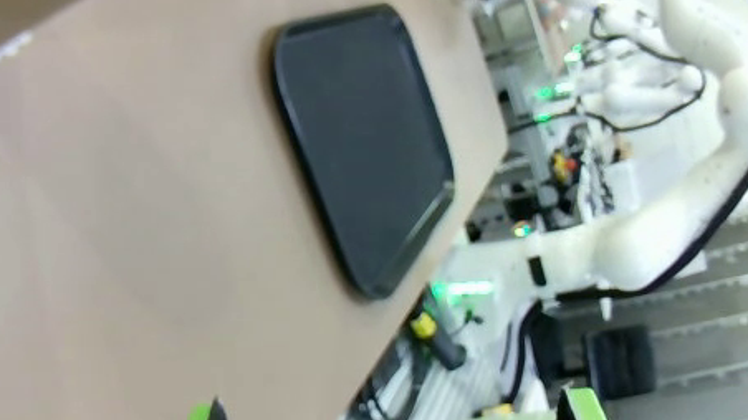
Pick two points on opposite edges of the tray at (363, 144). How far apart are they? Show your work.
True span ~ 26.4 cm
Edges: (325, 17), (411, 264)
Span in pixels = sqrt((411 - 325)**2 + (264 - 17)**2) = 262 px
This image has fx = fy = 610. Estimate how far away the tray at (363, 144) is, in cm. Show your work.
Distance from the camera = focal length * true span / span in pixels = 610 * 26.4 / 262 = 61.5 cm
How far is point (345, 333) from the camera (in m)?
0.504
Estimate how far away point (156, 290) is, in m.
0.339
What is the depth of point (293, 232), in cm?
47.0
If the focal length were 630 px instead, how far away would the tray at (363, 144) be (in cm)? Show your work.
Distance from the camera = focal length * true span / span in pixels = 630 * 26.4 / 262 = 63.5 cm
